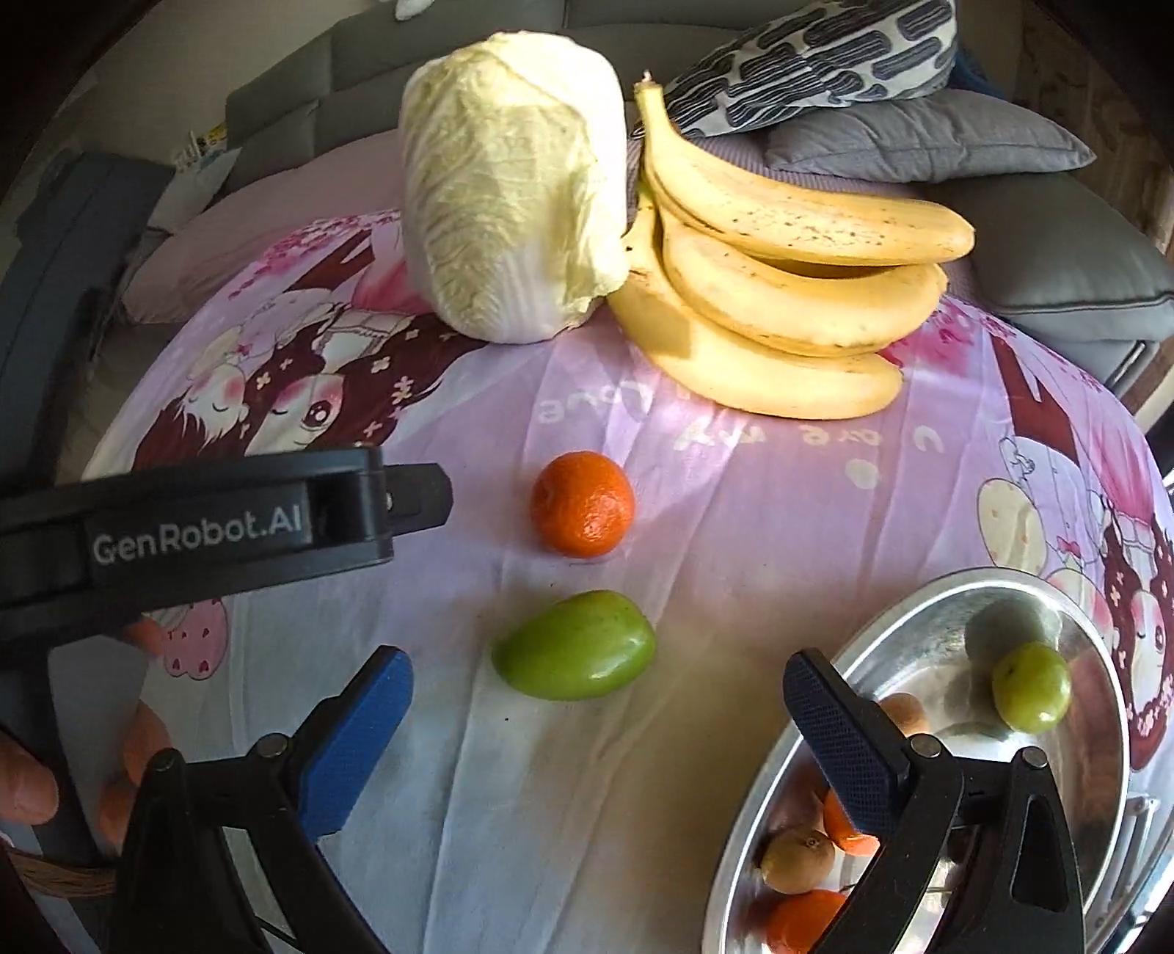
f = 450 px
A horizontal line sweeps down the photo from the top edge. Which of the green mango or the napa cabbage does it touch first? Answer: The napa cabbage.
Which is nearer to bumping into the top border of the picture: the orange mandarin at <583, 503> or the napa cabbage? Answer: The napa cabbage.
